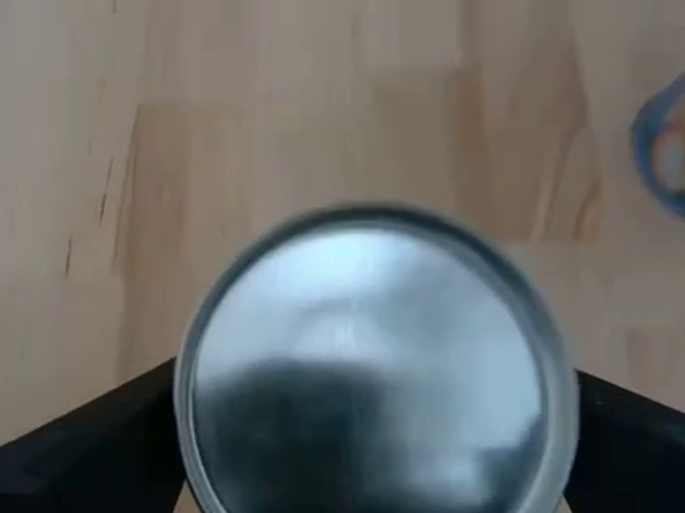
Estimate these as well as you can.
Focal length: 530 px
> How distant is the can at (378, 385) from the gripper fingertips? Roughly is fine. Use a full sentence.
The separation between the fingertips and the can at (378, 385) measures 2 cm.
